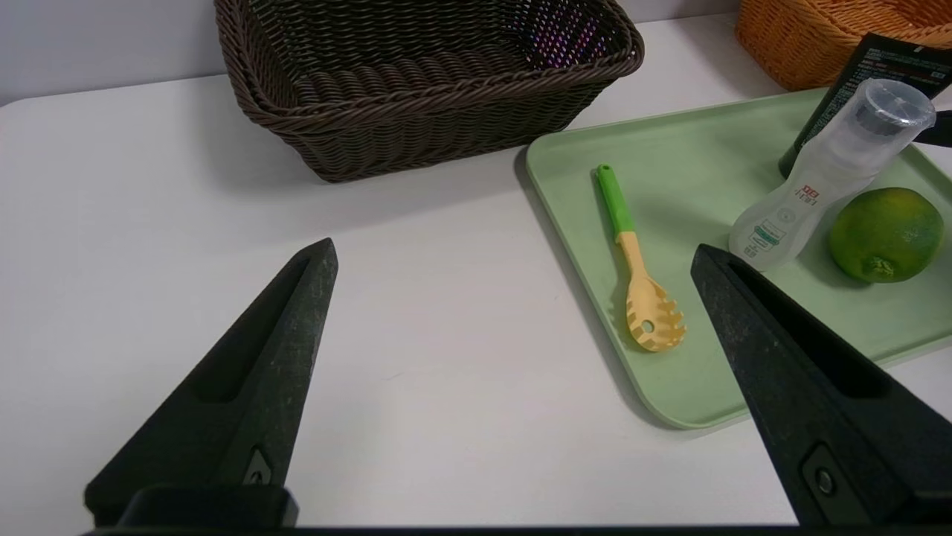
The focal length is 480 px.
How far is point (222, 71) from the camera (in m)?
0.459
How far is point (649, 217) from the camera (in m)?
0.398
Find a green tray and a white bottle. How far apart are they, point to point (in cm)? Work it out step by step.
Green tray: pixel (692, 158), depth ≈ 43.9 cm
White bottle: pixel (887, 112), depth ≈ 25.5 cm
Difference across the image ≈ 2.8 cm
Depth difference = 43.9 - 25.5 = 18.4 cm
Distance = √(difference across the image² + depth difference²) = √(2.8² + 18.4²) = 18.6 cm
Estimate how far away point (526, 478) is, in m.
0.285
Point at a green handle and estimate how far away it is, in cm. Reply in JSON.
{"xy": [622, 222], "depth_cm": 37.5}
